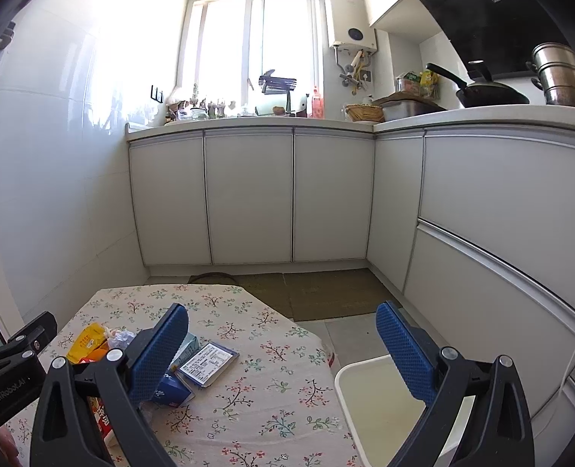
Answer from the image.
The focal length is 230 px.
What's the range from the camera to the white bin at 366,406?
0.370 meters, roughly.

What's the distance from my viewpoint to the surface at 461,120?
Around 0.444 meters.

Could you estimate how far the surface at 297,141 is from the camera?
The depth is 0.978 meters.

